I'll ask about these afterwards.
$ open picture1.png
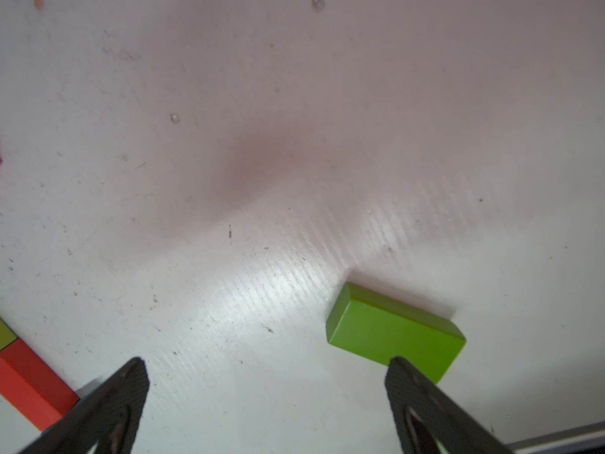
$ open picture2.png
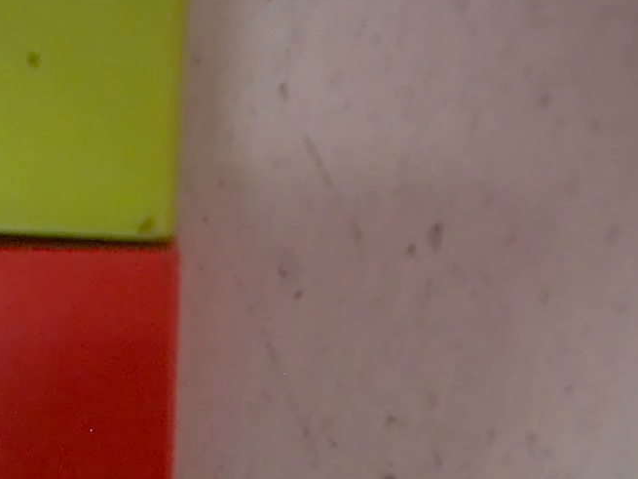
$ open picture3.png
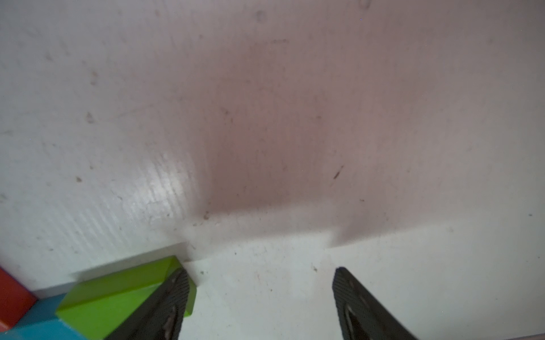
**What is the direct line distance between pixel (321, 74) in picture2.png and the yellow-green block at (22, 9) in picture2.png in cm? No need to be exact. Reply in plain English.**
The segment joining pixel (321, 74) in picture2.png and the yellow-green block at (22, 9) in picture2.png has a length of 3cm.

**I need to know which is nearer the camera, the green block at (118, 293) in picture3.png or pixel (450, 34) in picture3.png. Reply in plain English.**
Depth-wise, of the green block at (118, 293) in picture3.png and pixel (450, 34) in picture3.png, the nearer is pixel (450, 34) in picture3.png.

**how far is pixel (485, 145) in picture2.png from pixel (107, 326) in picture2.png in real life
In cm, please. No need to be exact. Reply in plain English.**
The actual distance between pixel (107, 326) in picture2.png and pixel (485, 145) in picture2.png is close to 5cm.

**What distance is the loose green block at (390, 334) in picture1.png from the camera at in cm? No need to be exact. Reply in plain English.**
From where the picture was taken, the loose green block at (390, 334) in picture1.png is about 14cm away.

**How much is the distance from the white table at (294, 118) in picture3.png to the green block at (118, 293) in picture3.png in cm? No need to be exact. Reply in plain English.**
The straight-line distance between the white table at (294, 118) in picture3.png and the green block at (118, 293) in picture3.png is 12cm.

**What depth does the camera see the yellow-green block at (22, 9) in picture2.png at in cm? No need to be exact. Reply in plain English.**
The depth of the yellow-green block at (22, 9) in picture2.png is 6cm.

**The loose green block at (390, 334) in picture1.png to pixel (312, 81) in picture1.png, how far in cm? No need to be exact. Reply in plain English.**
The distance from the loose green block at (390, 334) in picture1.png to pixel (312, 81) in picture1.png is 12cm.

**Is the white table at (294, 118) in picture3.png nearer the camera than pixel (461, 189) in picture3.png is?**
yes

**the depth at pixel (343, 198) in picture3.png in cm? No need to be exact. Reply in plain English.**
Seen from the camera, pixel (343, 198) in picture3.png lies at a depth of 10cm.

